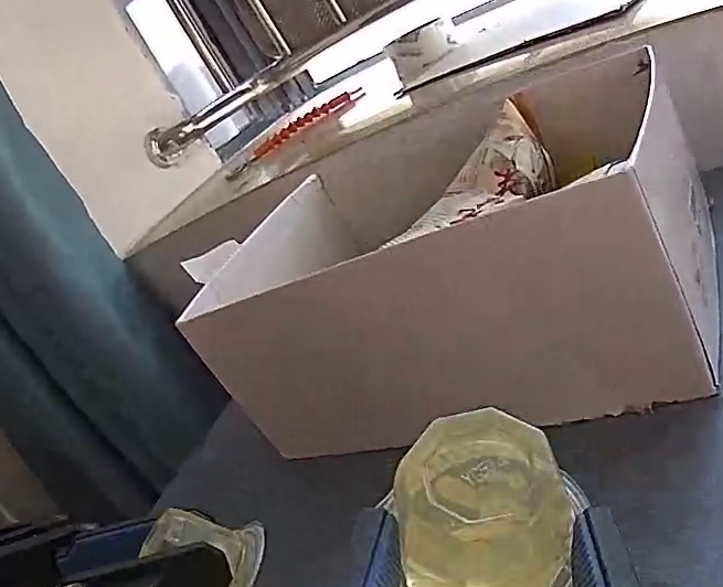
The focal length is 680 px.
In this photo, of the spot at pixel (716, 13) and the spot at pixel (296, 146), the one closer to the camera is the spot at pixel (716, 13).
In this photo, of the spot at pixel (44, 441) and the spot at pixel (230, 131), the one closer to the camera is the spot at pixel (44, 441).
In this photo, of the spot at pixel (247, 258) and the spot at pixel (615, 214), the one closer to the camera is the spot at pixel (615, 214).
The spot at pixel (332, 305) has a depth from the camera of 340mm.
The spot at pixel (296, 146) lies at a distance from the spot at pixel (332, 305) of about 508mm.
The 3D distance between the spot at pixel (230, 131) and the spot at pixel (44, 441) comes to 609mm.
